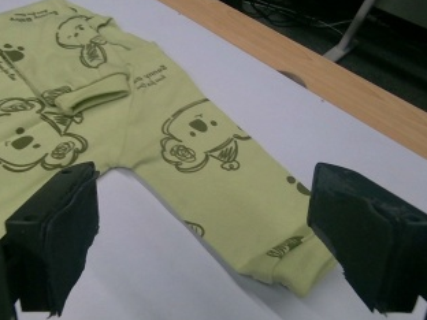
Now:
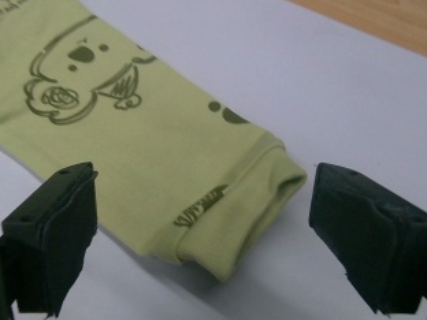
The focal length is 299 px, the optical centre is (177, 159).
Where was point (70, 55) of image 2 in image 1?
[190, 124]
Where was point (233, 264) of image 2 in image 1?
[309, 288]
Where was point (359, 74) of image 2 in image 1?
[396, 175]
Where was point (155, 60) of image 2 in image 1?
[249, 139]
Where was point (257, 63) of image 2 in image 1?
[321, 154]
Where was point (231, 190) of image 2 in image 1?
[307, 240]
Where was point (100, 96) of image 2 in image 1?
[211, 157]
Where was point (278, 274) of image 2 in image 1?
[332, 307]
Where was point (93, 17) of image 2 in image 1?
[206, 99]
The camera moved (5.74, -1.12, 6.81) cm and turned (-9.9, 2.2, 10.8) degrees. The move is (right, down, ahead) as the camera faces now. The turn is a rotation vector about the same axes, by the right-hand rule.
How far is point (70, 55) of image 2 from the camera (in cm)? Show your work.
Same point in image 1: (190, 124)
Lens distortion: small
Without the rotation = (190, 124) rotated by (9.9, -2.2, -10.8) degrees = (167, 70)
Shift in x = 167 − 70 = 97 px
Pixels from centre = 167 − 177 = -10 px
Depth = (focal length × move right − pixels from centre × move ahead) ÷ shift = (299 × 5.74 − (-10) × 6.81) ÷ 97 = (1716.26 − (-68.1)) ÷ 97 = 1784.36 ÷ 97 = 18.4 cm
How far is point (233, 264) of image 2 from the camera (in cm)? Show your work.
Same point in image 1: (309, 288)
Lens distortion: small
Without the rotation = (309, 288) rotated by (9.9, -2.2, -10.8) degrees = (305, 206)
Shift in x = 305 − 233 = 72 px
Pixels from centre = 305 − 177 = 128 px
Depth = (focal length × move right − pixels from centre × move ahead) ÷ shift = (299 × 5.74 − 128 × 6.81) ÷ 72 = (1716.26 − 871.68) ÷ 72 = 844.58 ÷ 72 = 11.7 cm
